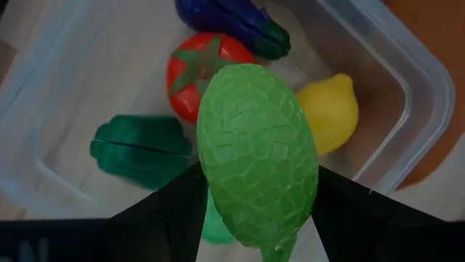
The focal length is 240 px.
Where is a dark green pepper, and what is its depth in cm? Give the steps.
Location: (139, 148)
Edge pixels: (90, 151), (190, 153)
Apparent size = √((190 - 90)² + (153 - 151)²) = 100 px
Real size ≈ 5.4 cm
Distance = focal length · real size / apparent size = 240 · 5.4 / 100 = 13.0 cm
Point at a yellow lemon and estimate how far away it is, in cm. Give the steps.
Location: (330, 109)
Edge pixels: (321, 80), (345, 143)
Apparent size = √((345 - 321)² + (143 - 80)²) = 67 px
Real size ≈ 4.1 cm
Distance = focal length · real size / apparent size = 240 · 4.1 / 67 = 14.7 cm
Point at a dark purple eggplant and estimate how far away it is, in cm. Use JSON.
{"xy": [232, 18], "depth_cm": 13.1}
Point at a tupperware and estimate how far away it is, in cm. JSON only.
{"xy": [429, 95], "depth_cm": 11.4}
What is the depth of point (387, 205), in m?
0.065
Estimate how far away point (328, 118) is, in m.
0.136
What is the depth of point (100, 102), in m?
0.163
